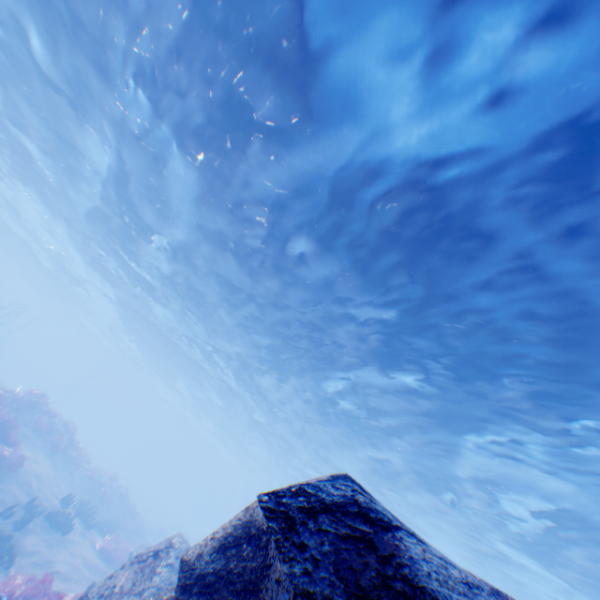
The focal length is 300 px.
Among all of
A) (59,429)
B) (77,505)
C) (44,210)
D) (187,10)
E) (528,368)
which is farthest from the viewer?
(44,210)

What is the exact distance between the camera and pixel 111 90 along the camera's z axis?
11805 mm

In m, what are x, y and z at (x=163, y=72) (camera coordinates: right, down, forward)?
(-4.54, -7.56, 9.98)

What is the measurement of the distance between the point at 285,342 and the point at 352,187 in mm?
10865

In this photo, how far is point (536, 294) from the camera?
830 centimetres

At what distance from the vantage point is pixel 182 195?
13.8 metres

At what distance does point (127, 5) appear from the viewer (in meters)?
9.09

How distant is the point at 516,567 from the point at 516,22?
31.8m

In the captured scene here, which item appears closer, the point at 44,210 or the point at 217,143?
the point at 217,143

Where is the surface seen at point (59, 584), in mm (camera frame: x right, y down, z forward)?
(-8955, 10596, 11172)

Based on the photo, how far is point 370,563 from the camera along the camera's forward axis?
174cm

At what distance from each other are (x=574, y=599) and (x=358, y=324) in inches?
1011

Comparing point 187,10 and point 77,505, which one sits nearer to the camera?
point 187,10

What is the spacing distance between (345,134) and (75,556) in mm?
20490

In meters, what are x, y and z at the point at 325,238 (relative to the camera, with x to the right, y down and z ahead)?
(0.94, -2.25, 10.97)

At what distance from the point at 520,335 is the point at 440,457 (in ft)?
36.6

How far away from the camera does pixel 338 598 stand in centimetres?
158

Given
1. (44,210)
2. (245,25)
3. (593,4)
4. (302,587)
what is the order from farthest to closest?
(44,210) → (245,25) → (593,4) → (302,587)

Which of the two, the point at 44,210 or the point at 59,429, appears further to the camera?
the point at 44,210

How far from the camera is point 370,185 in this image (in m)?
8.75

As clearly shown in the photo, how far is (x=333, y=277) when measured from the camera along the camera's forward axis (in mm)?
12078

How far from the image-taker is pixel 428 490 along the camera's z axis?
21047 mm

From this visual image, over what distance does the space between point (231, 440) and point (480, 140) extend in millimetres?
54858
